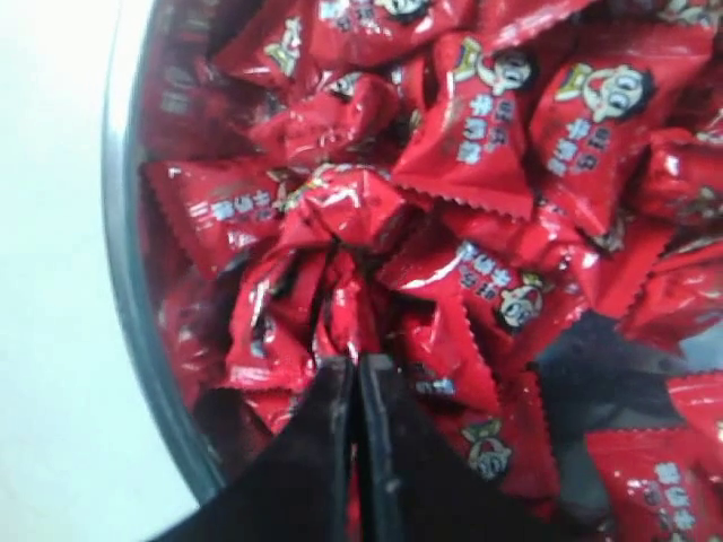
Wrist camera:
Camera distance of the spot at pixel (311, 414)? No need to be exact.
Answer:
9 centimetres.
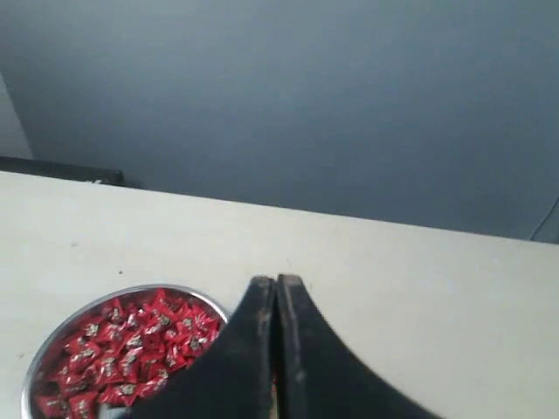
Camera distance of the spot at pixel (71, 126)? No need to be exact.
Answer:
108 centimetres.
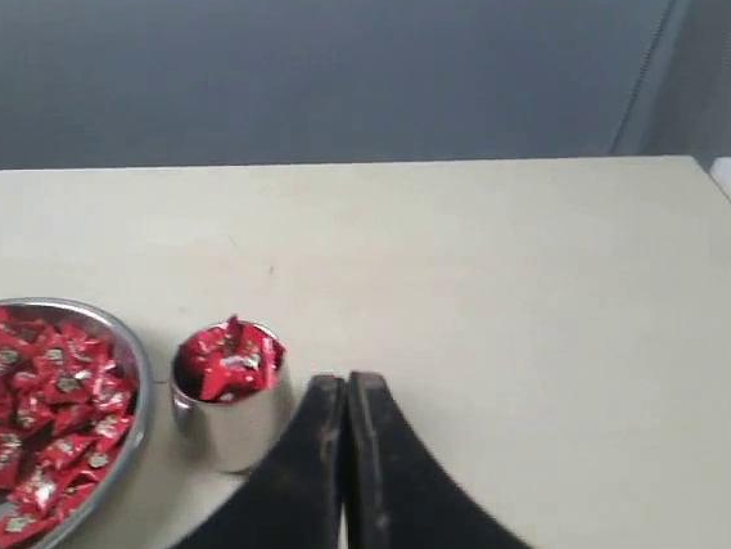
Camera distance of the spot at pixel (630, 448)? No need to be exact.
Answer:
42 centimetres.
